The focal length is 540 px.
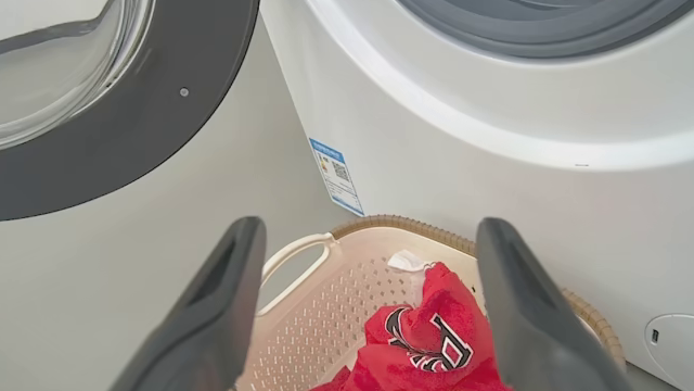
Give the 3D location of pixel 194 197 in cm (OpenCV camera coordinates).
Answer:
(-22.4, 0.1, 79.4)

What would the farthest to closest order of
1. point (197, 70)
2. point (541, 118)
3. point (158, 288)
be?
point (158, 288)
point (197, 70)
point (541, 118)

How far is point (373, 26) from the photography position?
1.441 feet

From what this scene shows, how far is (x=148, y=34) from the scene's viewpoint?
0.40 m

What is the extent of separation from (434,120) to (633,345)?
0.24m

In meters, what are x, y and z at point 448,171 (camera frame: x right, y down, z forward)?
(0.089, -0.022, 0.460)

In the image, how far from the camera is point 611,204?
34.9 centimetres

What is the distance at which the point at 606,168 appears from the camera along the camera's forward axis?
0.33 meters

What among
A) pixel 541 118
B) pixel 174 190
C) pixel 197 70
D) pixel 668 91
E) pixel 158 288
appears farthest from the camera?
pixel 174 190

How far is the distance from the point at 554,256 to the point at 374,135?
19.5 cm

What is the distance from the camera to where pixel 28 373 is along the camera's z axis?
0.62m

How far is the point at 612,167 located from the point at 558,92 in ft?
0.19

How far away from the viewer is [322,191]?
740mm

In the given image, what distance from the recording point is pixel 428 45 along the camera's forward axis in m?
0.41

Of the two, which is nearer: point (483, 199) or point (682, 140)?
point (682, 140)

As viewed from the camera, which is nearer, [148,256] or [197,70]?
[197,70]

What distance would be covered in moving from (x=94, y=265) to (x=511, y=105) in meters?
0.60

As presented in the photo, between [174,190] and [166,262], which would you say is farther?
[174,190]

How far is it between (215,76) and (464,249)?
0.842 ft

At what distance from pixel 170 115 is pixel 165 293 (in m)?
0.29

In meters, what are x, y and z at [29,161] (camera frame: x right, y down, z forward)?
(-0.258, -0.028, 0.432)

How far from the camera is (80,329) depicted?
0.65 meters

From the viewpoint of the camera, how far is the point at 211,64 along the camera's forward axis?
44.8 centimetres
